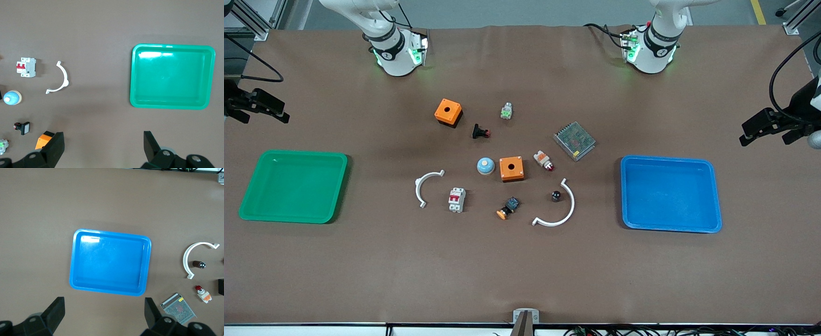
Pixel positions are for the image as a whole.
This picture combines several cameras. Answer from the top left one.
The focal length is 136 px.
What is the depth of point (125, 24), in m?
0.56
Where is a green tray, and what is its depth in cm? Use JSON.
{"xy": [151, 54], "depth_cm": 57.0}
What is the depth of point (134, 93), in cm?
58.5
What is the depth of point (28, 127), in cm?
62.3
